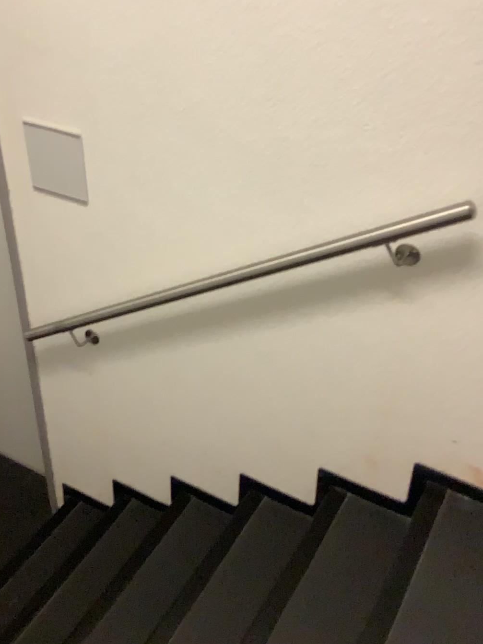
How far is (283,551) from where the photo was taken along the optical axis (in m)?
2.31

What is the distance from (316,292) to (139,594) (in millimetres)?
1137

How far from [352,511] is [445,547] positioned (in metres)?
0.36

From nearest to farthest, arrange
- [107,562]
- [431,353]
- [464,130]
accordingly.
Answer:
[464,130]
[431,353]
[107,562]

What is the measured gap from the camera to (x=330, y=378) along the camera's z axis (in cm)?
213

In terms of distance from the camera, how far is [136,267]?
7.41ft

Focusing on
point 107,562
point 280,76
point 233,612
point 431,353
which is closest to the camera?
point 280,76

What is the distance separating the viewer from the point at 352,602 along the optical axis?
79.2 inches

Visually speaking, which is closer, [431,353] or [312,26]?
[312,26]

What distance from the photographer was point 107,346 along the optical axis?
99.3 inches

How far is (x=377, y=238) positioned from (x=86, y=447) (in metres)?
1.59

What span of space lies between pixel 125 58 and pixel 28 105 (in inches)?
15.9

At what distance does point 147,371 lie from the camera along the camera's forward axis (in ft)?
8.19

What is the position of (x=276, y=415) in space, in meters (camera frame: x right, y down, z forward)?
(0.10, 0.27, 2.31)

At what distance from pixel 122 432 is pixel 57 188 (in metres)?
0.95

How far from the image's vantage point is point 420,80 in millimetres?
1557

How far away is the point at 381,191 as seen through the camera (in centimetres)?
175

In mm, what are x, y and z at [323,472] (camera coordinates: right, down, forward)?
(244, 446, 2329)

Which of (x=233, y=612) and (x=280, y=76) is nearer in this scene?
(x=280, y=76)

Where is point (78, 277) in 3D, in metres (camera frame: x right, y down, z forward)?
(-0.52, -0.14, 2.41)

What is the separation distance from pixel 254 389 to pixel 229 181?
671 mm

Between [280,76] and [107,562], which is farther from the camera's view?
[107,562]

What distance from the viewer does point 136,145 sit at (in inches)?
79.3
